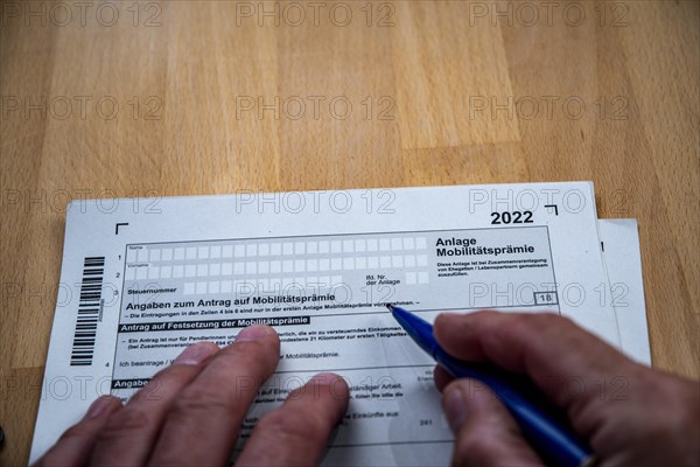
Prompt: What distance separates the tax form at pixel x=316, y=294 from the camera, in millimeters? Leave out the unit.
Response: 296

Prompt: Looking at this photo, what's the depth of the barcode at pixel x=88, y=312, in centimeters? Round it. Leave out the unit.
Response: 30

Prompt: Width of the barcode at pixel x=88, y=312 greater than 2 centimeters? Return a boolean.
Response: false

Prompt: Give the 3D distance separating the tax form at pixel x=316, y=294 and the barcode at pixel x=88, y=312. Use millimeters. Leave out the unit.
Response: 88

